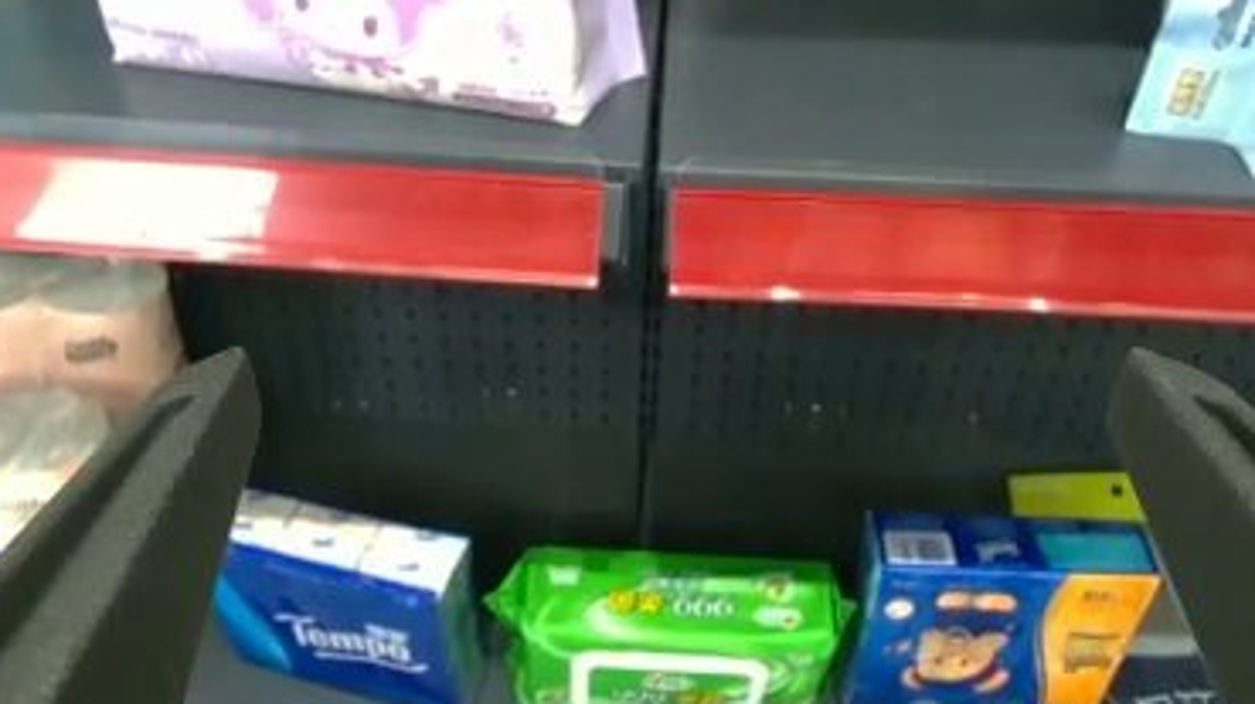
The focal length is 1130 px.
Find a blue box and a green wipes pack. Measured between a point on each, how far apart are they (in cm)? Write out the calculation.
Blue box: at (341, 586), depth ≈ 59.2 cm
Green wipes pack: at (664, 637), depth ≈ 62.3 cm
Offset in the image plane ≈ 17.5 cm
Depth offset = 62.3 - 59.2 = 3.1 cm
Straight-line distance = sqrt(offset in the image plane^2 + depth offset^2) = sqrt(17.5^2 + 3.1^2) = 17.8 cm
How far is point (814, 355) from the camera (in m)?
0.771
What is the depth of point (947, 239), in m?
0.401
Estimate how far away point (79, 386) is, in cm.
68.4
